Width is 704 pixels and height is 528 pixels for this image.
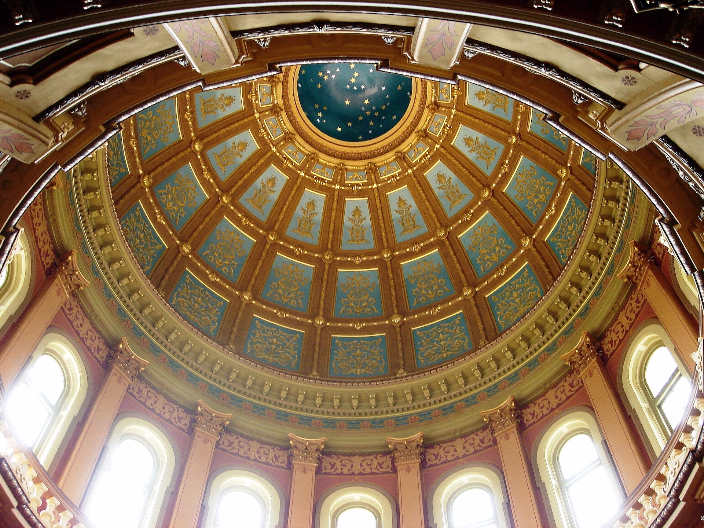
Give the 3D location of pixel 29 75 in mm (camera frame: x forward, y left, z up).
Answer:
(7957, 4041, 2356)

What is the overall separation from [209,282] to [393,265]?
22.5ft

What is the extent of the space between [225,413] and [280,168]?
10.4m

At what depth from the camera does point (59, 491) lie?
1216cm

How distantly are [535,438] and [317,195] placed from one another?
42.0 feet

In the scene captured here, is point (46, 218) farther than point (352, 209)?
No

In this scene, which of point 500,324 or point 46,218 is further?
point 500,324

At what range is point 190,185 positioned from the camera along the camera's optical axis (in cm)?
2245

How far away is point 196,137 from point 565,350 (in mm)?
14190

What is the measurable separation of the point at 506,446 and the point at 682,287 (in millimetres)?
5961

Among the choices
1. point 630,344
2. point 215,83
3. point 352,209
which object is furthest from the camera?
point 352,209

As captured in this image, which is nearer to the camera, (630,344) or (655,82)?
(655,82)

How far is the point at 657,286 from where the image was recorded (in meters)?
14.8

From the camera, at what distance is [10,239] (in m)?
9.01

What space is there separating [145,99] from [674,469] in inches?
419

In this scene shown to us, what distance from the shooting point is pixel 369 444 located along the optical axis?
18625mm

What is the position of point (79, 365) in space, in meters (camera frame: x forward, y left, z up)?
(15.22, 6.53, -2.43)

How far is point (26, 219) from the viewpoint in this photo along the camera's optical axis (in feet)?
47.0

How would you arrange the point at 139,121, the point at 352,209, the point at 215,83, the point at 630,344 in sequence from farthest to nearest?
the point at 352,209, the point at 139,121, the point at 630,344, the point at 215,83

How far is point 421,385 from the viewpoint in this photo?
20.2 metres

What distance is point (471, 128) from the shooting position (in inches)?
924

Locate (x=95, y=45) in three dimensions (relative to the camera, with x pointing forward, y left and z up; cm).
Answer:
(827, 333, 284)

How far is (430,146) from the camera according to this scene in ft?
80.5
